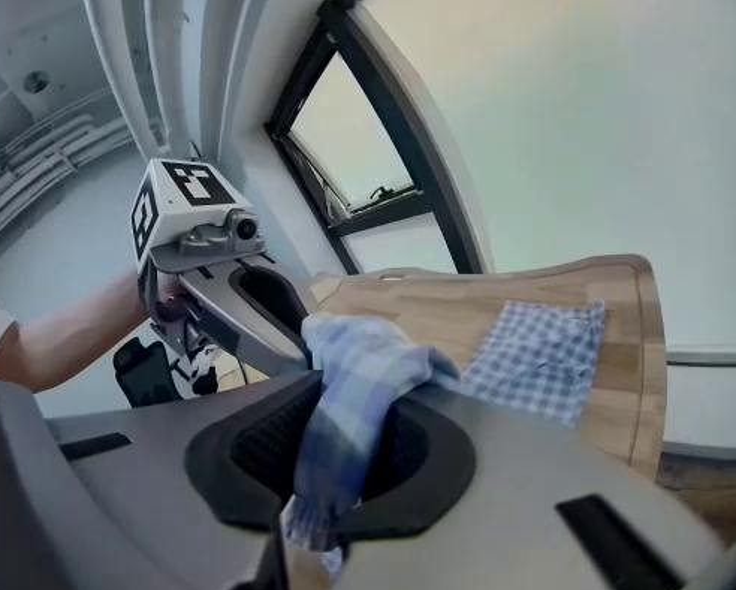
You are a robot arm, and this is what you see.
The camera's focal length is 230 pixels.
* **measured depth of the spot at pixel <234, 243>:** 15 centimetres
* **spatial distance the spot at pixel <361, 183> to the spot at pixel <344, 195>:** 22 centimetres
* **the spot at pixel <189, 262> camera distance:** 12 centimetres
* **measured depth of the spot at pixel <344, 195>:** 144 centimetres
